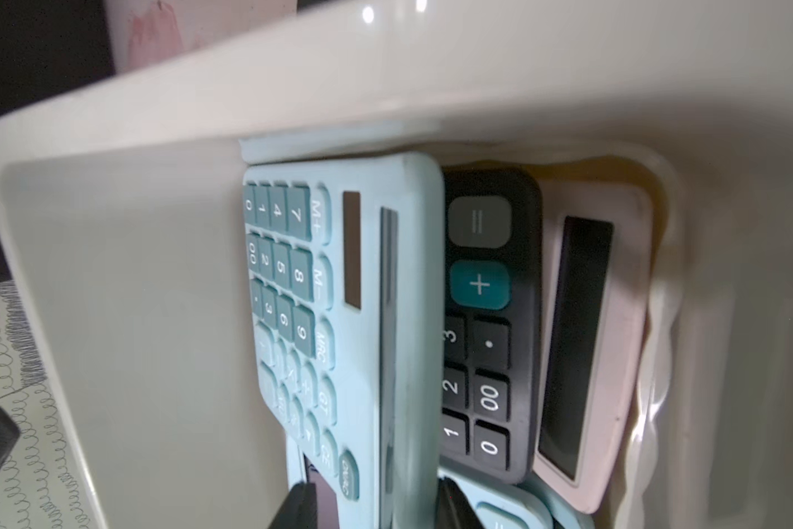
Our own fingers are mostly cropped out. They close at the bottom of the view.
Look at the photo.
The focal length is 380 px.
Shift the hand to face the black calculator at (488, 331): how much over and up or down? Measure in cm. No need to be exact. About 5cm to the right and 1cm up.
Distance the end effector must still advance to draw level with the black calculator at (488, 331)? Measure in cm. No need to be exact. 6cm more.
